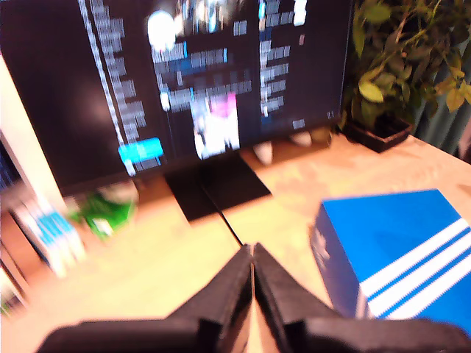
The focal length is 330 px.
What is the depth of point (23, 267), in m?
0.506
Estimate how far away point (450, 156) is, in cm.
80.9
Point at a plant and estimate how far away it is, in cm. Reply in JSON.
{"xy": [405, 38], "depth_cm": 69.1}
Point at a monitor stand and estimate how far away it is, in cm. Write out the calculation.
Position in the image: (223, 183)
Edges: (176, 198), (254, 172)
Apparent span = √((254 − 176)² + (198 − 172)²) = 82 px
Physical span ≈ 18.1 cm
Distance = focal length × physical span / apparent span = 330 × 18.1 / 82 = 72.8 cm
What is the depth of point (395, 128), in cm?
86.2
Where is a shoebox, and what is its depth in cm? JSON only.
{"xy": [393, 251], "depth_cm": 44.0}
